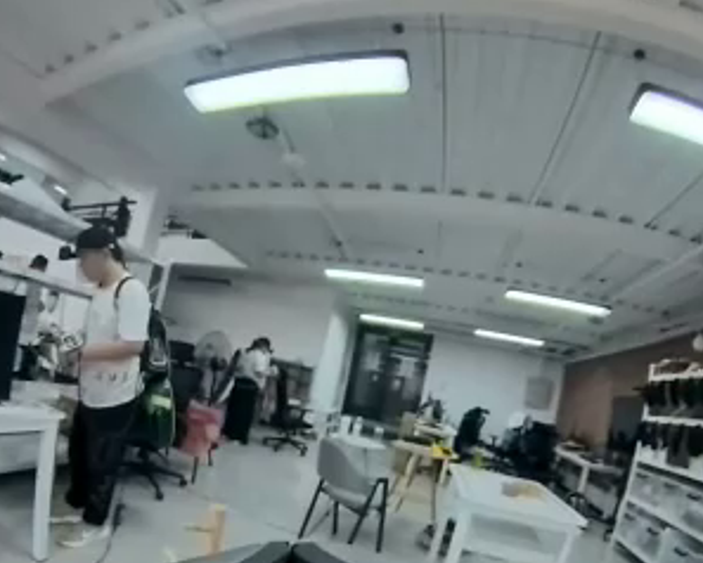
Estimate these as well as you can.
Say whether pixel (476, 365) is located less than 11 m from the camera that shot this. Return a boolean.
True
For pixel (48, 462) and pixel (526, 261), whose distance to the camera is larger?
Pixel (526, 261)
Estimate depth: pixel (110, 138).
Around 2.74 m
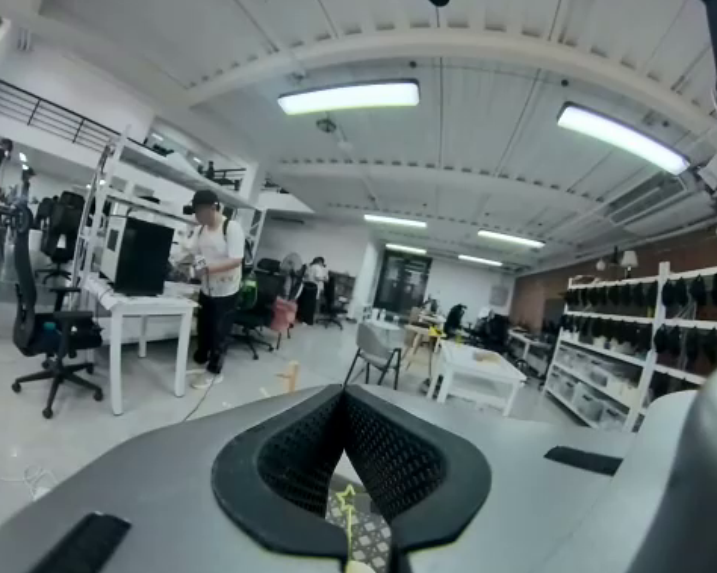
Say whether pixel (161, 327) is located less than 1.1 m from the camera that shot this. Return a boolean.
False
For pixel (486, 207) and pixel (453, 74), whose distance to the camera is larger?
Pixel (486, 207)
Estimate depth: pixel (141, 292).
Around 1.07 m
